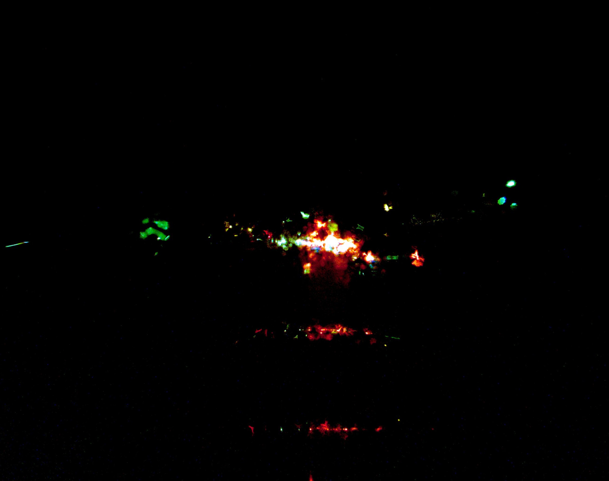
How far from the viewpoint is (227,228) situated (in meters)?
66.4

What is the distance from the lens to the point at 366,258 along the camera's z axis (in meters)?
6.90

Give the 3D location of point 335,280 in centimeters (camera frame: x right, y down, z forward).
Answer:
(101, 153, 850)

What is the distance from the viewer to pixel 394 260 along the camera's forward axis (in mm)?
6774

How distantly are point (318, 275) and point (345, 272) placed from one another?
168cm

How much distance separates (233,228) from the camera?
71.6 m

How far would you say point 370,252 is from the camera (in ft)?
22.5

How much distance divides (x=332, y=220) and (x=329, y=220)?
0.92m

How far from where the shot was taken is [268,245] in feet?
141

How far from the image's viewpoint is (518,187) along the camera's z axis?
12900 millimetres

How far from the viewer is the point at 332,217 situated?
240 feet

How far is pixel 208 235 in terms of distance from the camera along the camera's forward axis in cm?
5183

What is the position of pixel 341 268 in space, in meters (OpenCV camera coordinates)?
(1.69, 1.50, 11.77)

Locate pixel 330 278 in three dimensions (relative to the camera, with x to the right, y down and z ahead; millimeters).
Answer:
(853, 1512, 8931)

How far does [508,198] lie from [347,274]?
445 inches
